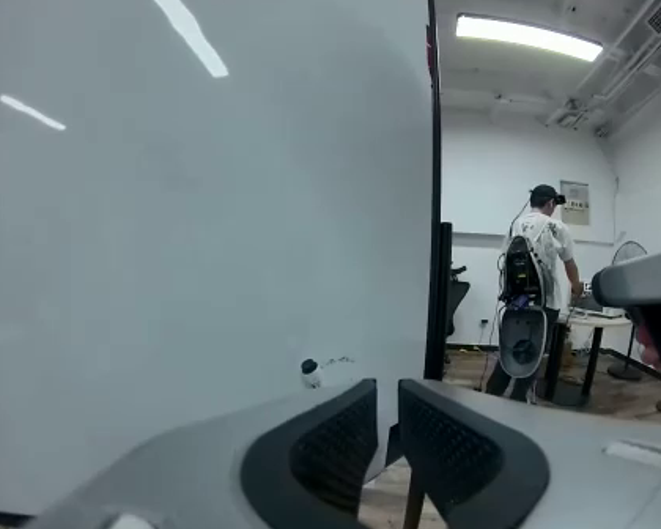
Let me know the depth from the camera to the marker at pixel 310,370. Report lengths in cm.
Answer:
I'd estimate 24 cm.
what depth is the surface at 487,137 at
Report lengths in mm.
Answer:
Somewhere near 2443 mm.
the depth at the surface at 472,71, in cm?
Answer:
201 cm or so.
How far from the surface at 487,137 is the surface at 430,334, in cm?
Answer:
roughly 332 cm
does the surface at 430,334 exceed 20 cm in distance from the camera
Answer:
Yes.
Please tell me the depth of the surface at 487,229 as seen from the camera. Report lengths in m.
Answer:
Its depth is about 2.51 m.
